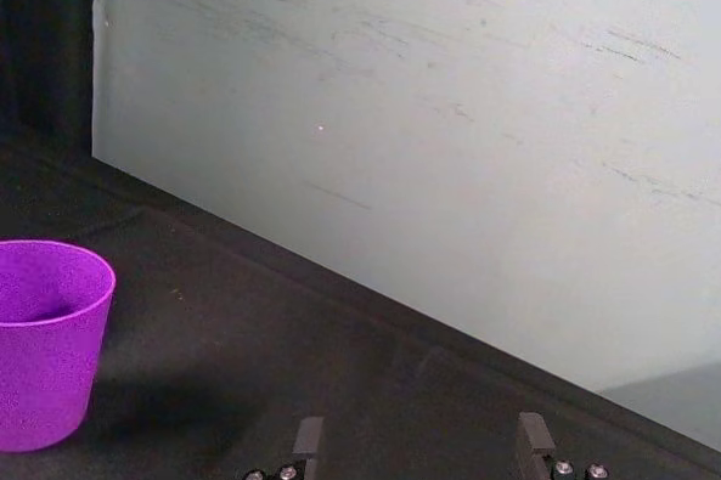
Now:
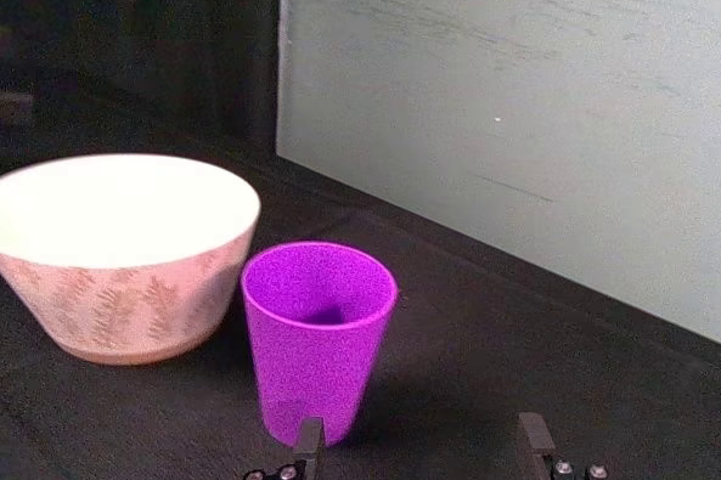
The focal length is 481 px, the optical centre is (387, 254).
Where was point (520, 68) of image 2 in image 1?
[341, 82]
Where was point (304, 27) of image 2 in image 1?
[124, 10]
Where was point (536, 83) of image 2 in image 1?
[355, 97]
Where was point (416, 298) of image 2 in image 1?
[192, 298]
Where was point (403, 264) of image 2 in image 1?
[186, 265]
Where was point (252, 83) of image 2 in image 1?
[59, 63]
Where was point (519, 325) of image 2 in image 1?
[294, 323]
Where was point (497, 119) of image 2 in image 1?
[321, 128]
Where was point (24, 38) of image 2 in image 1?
out of view
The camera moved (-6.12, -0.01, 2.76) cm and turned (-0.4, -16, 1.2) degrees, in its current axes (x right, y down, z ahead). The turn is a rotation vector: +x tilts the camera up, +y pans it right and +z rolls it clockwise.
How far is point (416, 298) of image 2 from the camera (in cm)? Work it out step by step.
Same point in image 1: (192, 298)
Lens distortion: small
Corrected for the turn = (192, 298) rotated by (0.4, 16, -1.2) degrees = (337, 294)
Shift in x = 337 - 416 = -79 px
Pixels from centre = 337 - 387 = -50 px
Depth = (focal length * move right - pixels from centre * move ahead) / shift = (481 * (-6.12) - (-50) * 2.76) / (-79) = (-2943.72 - (-138)) / (-79) = -2805.72 / (-79) = 35.5 cm
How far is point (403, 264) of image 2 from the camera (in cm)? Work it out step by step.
Same point in image 1: (186, 265)
Lens distortion: small
Corrected for the turn = (186, 265) rotated by (0.4, 16, -1.2) degrees = (331, 264)
Shift in x = 331 - 403 = -72 px
Pixels from centre = 331 - 387 = -56 px
Depth = (focal length * move right - pixels from centre * move ahead) / shift = (481 * (-6.12) - (-56) * 2.76) / (-72) = (-2943.72 - (-154.56)) / (-72) = -2789.16 / (-72) = 38.7 cm
